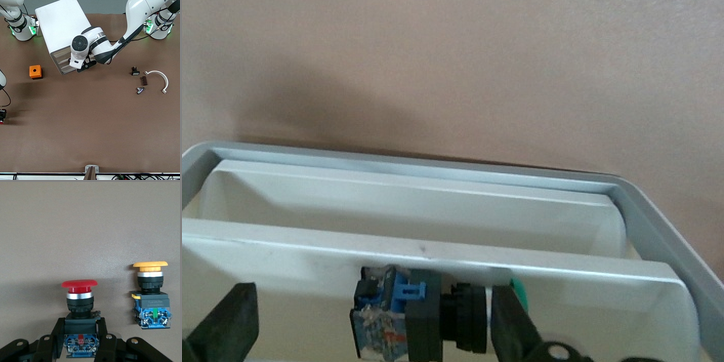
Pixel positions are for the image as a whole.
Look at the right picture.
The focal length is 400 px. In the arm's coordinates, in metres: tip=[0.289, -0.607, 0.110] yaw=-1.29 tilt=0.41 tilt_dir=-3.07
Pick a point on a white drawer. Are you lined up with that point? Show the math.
White drawer: at (407, 250)
Spot straight below the gripper: (374, 307)
Gap right in the image: about 0.011 m
Gap up in the image: about 0.007 m
Image right, in the arm's axes = (cos(yaw), sin(yaw)) = (cos(-1.29), sin(-1.29)) = (0.277, -0.961)
Image up, in the arm's axes = (-sin(yaw), cos(yaw)) = (0.961, 0.277)
Move = gap right * image right + gap up * image up = 0.011 * (0.277, -0.961) + 0.007 * (0.961, 0.277) = (0.010, -0.009) m
New position = tip + move = (0.289, -0.607) + (0.010, -0.009) = (0.299, -0.616) m
Distance to move = sqrt(0.010^2 + (-0.009)^2) = 0.013 m
Lined up (within 0.02 m)? 0.013 < 0.02, so yes
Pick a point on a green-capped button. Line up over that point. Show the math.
Green-capped button: at (418, 310)
Spot straight below the gripper: (374, 307)
Gap right in the image: about 0.018 m
Gap up in the image: about -0.006 m
Image right, in the arm's axes = (cos(yaw), sin(yaw)) = (cos(-1.29), sin(-1.29)) = (0.277, -0.961)
Image up, in the arm's axes = (-sin(yaw), cos(yaw)) = (0.961, 0.277)
Move = gap right * image right + gap up * image up = 0.018 * (0.277, -0.961) + (-0.006) * (0.961, 0.277) = (-0.001, -0.019) m
New position = tip + move = (0.289, -0.607) + (-0.001, -0.019) = (0.288, -0.626) m
Distance to move = sqrt((-0.001)^2 + (-0.019)^2) = 0.019 m
Lined up before moving (within 0.02 m)? 0.019 < 0.02, so yes
